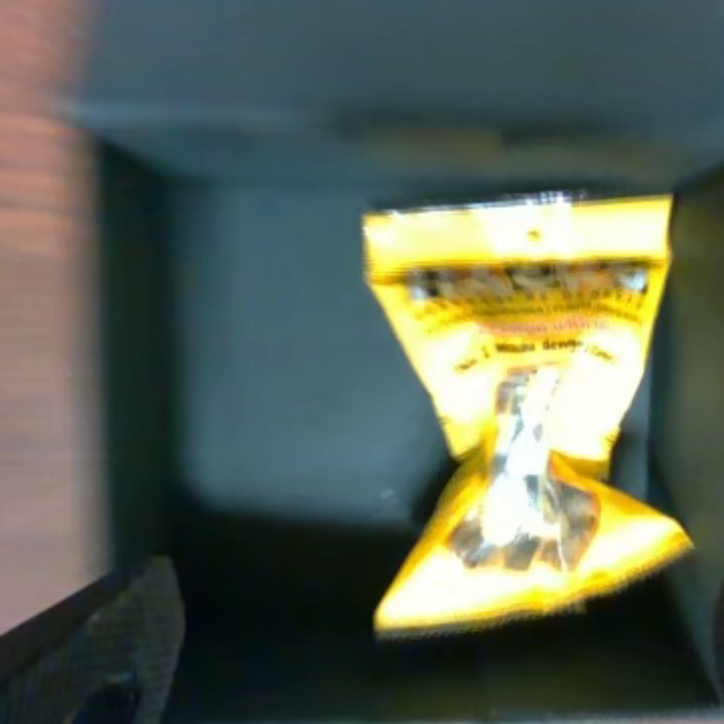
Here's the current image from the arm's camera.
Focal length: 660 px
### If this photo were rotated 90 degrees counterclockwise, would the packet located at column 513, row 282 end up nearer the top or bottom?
Top

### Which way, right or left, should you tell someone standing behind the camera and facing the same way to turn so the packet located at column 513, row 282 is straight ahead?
Right

